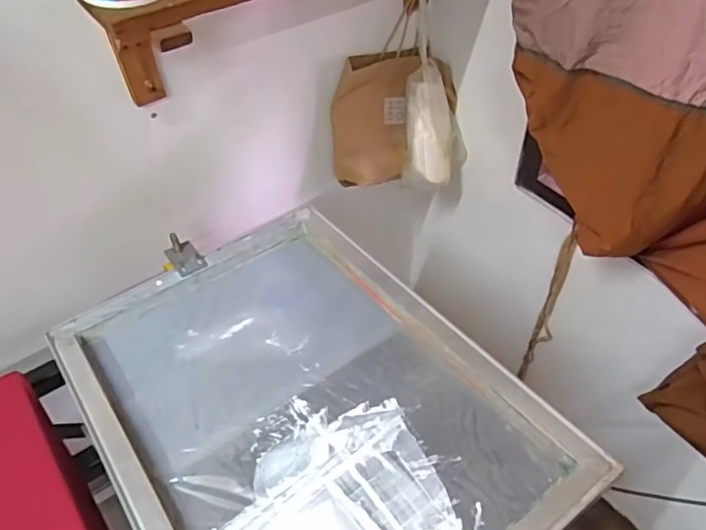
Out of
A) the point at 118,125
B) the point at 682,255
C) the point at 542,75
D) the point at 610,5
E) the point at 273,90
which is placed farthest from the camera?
the point at 273,90

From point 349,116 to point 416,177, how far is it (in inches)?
8.23

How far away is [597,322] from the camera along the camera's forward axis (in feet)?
3.794

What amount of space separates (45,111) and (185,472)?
59.8 centimetres

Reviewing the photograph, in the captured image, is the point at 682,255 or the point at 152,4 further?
the point at 682,255

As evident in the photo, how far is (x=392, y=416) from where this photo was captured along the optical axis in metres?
0.715

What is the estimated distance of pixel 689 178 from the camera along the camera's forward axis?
0.724 meters

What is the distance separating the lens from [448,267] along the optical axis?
4.931ft

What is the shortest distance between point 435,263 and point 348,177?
0.459 m

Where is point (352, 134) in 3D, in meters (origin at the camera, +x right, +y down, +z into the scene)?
(0.001, -0.261, 1.143)

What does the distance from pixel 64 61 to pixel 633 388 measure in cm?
116.8

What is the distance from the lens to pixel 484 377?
2.391 feet

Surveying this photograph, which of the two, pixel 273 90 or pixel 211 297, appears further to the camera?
pixel 273 90

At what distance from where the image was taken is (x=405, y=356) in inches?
30.70

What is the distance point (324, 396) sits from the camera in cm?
75.2

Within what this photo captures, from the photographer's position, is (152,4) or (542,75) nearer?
(152,4)

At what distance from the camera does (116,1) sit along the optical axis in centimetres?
66.4

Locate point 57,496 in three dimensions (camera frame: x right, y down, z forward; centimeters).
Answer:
(-36.1, 28.5, 70.8)

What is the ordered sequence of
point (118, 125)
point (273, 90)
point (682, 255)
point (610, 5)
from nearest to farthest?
point (610, 5) < point (682, 255) < point (118, 125) < point (273, 90)

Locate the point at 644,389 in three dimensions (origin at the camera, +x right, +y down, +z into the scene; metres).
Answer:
(0.589, 0.251, 1.096)

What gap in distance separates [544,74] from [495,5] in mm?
349

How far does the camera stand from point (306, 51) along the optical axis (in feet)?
3.570

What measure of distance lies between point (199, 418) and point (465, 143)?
0.826 meters
